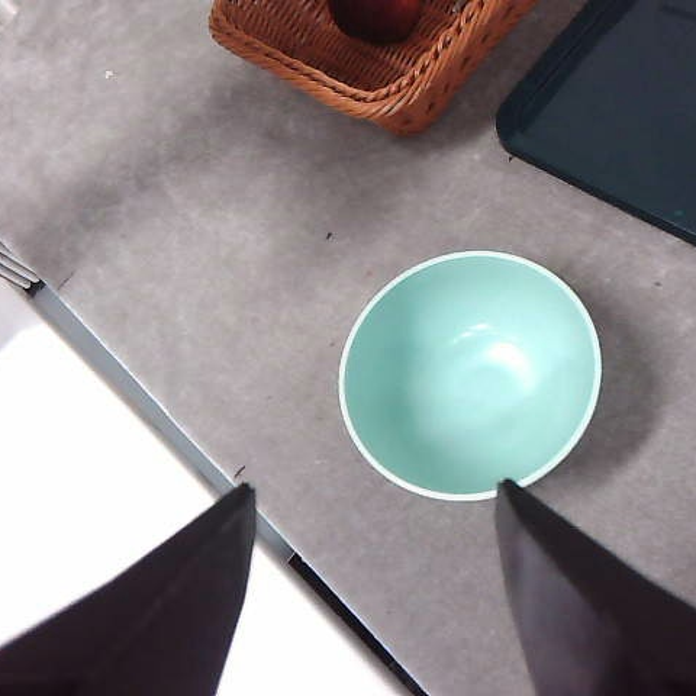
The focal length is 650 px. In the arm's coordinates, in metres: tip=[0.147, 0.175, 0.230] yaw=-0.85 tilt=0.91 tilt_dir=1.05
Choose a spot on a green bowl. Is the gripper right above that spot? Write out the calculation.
Green bowl: pixel (470, 374)
Going straight down, the gripper lands at: (547, 608)
Offset right in the image ≈ -0.027 m
Offset up in the image ≈ 0.118 m
Image right, in the arm's axes = (cos(yaw), sin(yaw)) = (cos(-0.85), sin(-0.85)) = (0.660, -0.751)
Image up, in the arm's axes = (-sin(yaw), cos(yaw)) = (0.751, 0.660)
Move = offset right × image right + offset up × image up = -0.027 × (0.660, -0.751) + 0.118 × (0.751, 0.660) = (0.071, 0.098) m
New position = tip + move = (0.147, 0.175) + (0.071, 0.098) = (0.218, 0.273) m
Distance to move = √(0.071² + 0.098²) = 0.121 m
Lined up (within 0.02 m)? 0.121 ≥ 0.02, so no
